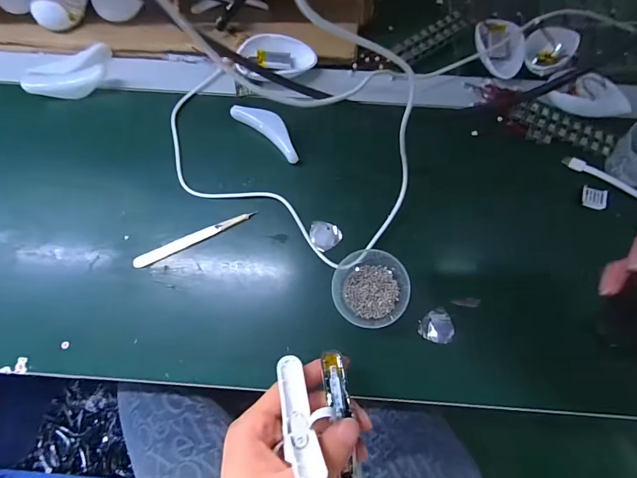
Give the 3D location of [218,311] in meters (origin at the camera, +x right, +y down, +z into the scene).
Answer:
(-0.096, 0.069, 0.361)

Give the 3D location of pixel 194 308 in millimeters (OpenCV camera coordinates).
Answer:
(-119, 66, 362)

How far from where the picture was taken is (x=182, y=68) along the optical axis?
0.417 m

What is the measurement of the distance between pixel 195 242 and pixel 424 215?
0.886 feet

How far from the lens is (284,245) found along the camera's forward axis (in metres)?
0.368

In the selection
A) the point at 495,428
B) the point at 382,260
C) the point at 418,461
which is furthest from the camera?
the point at 495,428

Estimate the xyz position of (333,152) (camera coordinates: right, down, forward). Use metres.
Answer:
(0.017, -0.093, 0.390)

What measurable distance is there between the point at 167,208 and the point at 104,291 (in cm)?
9.9

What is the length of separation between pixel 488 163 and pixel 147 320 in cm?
39.5

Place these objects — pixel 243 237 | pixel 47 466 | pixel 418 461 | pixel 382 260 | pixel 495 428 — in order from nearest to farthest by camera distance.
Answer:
pixel 382 260 < pixel 243 237 < pixel 418 461 < pixel 495 428 < pixel 47 466

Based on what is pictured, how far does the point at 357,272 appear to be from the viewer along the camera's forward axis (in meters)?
0.339

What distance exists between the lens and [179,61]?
420 millimetres

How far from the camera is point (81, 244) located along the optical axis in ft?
1.249

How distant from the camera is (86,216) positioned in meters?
0.385

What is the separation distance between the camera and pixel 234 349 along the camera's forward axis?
0.352m

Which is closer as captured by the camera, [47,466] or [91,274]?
[91,274]

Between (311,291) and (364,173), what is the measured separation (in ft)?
0.437

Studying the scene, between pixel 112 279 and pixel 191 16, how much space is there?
30.6cm

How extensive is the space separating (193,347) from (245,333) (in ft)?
0.161

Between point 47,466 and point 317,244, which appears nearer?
point 317,244

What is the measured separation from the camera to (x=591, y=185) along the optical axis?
1.187ft

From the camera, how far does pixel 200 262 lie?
370 millimetres

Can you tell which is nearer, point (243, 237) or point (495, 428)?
point (243, 237)
